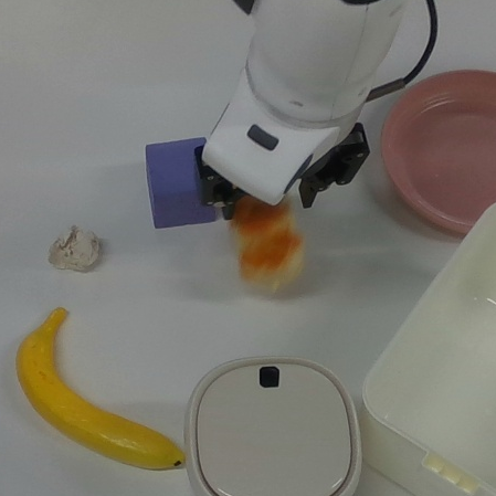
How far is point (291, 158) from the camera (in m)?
0.665
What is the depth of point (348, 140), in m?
0.793
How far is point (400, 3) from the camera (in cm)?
56.6
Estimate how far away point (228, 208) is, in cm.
85.5
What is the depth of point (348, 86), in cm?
62.7
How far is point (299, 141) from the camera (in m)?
0.665
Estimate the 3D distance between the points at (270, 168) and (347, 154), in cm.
15.8
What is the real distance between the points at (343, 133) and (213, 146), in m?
0.095
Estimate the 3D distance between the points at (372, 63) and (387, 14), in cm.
4.7
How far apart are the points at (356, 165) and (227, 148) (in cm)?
18.3
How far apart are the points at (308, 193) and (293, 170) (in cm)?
19.9
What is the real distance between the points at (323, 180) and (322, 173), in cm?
1.3
